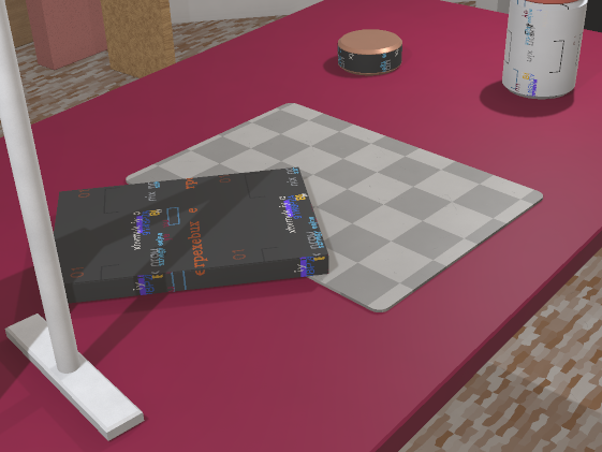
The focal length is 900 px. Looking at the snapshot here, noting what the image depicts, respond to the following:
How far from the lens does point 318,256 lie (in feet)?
2.555

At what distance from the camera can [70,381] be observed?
66.2 centimetres

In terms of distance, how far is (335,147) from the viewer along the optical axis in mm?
997

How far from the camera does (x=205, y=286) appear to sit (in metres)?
0.775

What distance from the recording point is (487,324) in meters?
0.728

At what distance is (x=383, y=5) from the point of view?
141.5cm

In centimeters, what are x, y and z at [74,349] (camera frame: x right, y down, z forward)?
(-17.0, 9.3, 66.5)

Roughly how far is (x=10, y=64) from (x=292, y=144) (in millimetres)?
493

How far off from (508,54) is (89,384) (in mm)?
681

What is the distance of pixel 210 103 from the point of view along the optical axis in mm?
1117

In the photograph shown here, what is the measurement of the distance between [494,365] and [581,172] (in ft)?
3.330

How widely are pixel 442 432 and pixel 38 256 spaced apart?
1.257 meters

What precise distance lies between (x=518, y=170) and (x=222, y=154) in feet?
1.045

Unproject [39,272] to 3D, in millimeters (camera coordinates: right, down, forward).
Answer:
(-184, 32, 622)

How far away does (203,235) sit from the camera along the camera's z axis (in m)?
0.811

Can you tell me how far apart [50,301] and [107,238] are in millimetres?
182

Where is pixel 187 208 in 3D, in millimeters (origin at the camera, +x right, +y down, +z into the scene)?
(-109, -16, 853)

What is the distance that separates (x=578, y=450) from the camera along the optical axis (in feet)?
5.504
